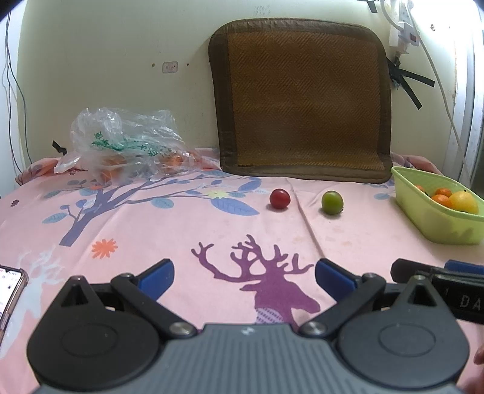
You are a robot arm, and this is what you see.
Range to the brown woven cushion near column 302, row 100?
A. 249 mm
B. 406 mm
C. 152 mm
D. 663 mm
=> B.
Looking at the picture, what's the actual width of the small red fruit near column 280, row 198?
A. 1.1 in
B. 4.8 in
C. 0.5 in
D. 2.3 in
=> A.
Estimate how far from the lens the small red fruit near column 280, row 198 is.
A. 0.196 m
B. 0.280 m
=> B.
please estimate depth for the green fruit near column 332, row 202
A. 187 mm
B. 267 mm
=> B.
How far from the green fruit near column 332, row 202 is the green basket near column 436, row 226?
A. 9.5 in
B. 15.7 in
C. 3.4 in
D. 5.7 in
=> D.
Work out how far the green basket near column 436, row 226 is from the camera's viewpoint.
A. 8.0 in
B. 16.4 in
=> A.
